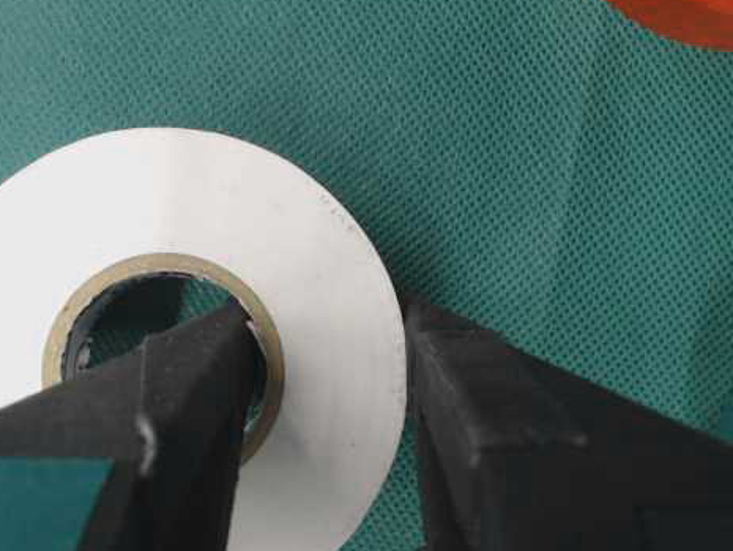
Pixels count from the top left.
Query: Next, the distance between the spot at pixel (0, 368) and the spot at pixel (472, 438). In cm, please. Answer in JSON.
Result: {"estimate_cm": 8.1}
Query: Do you see a white roll anywhere? Answer in JSON.
Result: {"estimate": true}
Query: Which has the larger distance to the camera, the spot at pixel (35, 463) or the spot at pixel (243, 92)? Answer in JSON.
Result: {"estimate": "spot at pixel (243, 92)"}
